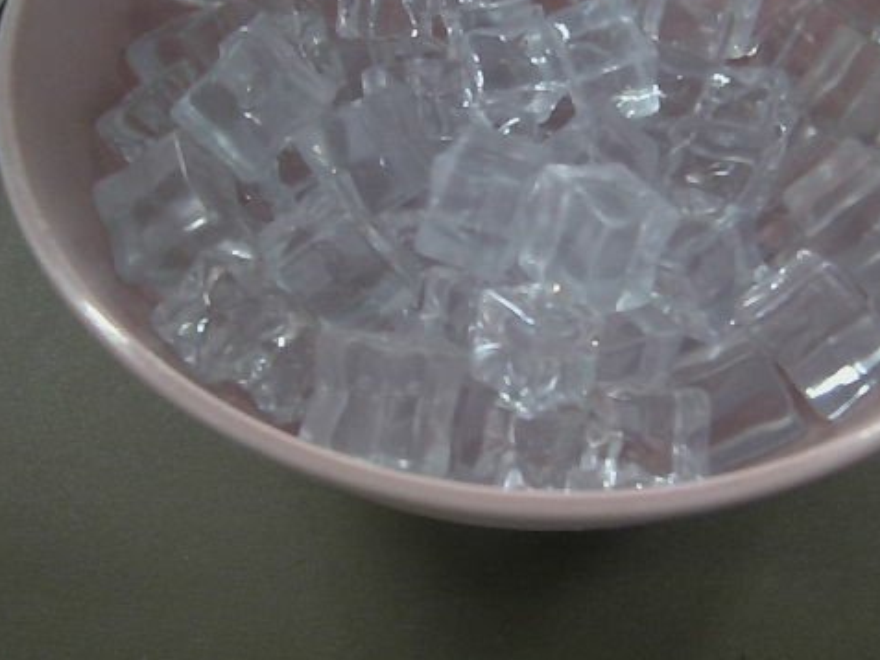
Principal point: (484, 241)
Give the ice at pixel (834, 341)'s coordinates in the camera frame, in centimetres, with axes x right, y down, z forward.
(6.6, 1.9, 16.1)
